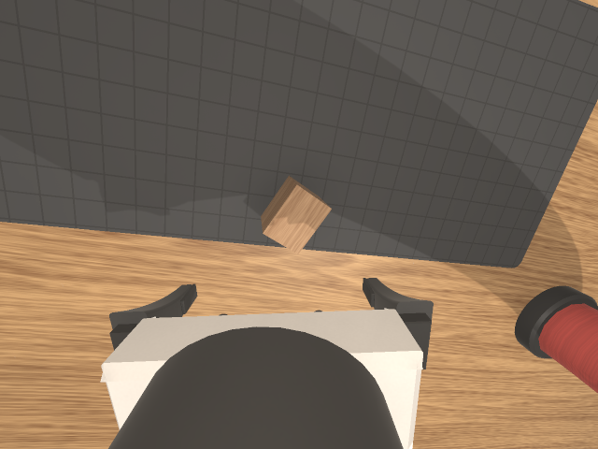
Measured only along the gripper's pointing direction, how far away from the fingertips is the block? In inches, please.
1.7
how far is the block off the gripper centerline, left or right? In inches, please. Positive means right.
+0.3
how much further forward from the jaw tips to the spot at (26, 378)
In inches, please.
2.3
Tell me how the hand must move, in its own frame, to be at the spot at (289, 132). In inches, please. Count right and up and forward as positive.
[+0.2, +3.4, +3.2]
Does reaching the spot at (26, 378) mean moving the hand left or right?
left
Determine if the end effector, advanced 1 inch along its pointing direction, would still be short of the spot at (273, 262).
Yes.
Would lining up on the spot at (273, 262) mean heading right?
No.
